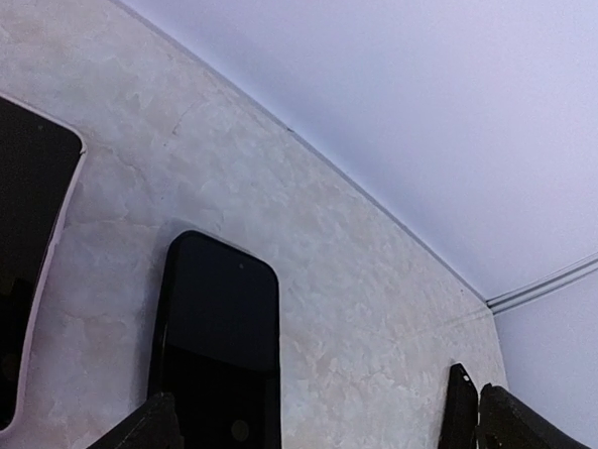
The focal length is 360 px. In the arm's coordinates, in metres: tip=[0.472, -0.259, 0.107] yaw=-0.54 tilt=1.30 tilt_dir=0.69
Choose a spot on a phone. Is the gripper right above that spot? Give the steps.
Phone: pixel (216, 342)
Going straight down, the gripper lands at: (184, 429)
Error right in the image ≈ 0.011 m
Error up in the image ≈ 0.048 m
Image right, in the arm's axes = (cos(yaw), sin(yaw)) = (cos(-0.54), sin(-0.54)) = (0.858, -0.514)
Image up, in the arm's axes = (-sin(yaw), cos(yaw)) = (0.514, 0.858)
Move = error right · image right + error up · image up = 0.011 · (0.858, -0.514) + 0.048 · (0.514, 0.858) = (0.034, 0.036) m
Goal = tip + move = (0.472, -0.259) + (0.034, 0.036) = (0.506, -0.223) m
Length of the move = √(0.034² + 0.036²) = 0.050 m
Lined up (within 0.02 m)? 0.050 ≥ 0.02, so no
